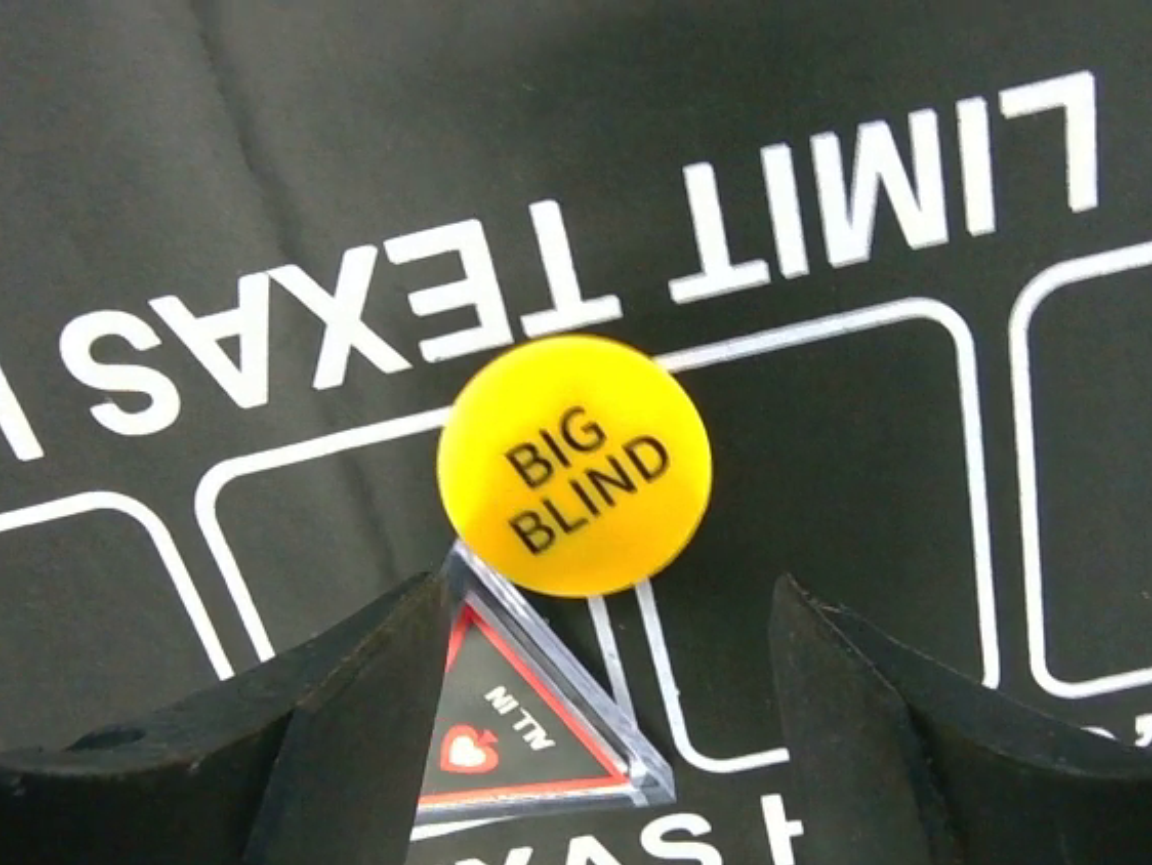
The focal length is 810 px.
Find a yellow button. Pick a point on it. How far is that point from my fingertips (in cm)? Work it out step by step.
Where the fingertips would meet: at (609, 591), depth ≈ 14.9 cm
Yellow button: at (572, 451), depth ≈ 14.7 cm
Forward = object depth - fingertip depth = 14.7 - 14.9 = -0.2 cm
Right of the fingertips ≈ -0.7 cm
Down from the fingertips ≈ -2.5 cm
Straight-line distance = √(forward² + right² + down²) = √((-0.2)² + (-0.7)² + (-2.5)²) = 2.6 cm
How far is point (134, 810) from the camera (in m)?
0.053
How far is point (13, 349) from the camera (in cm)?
14.2
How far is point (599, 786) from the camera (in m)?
0.171
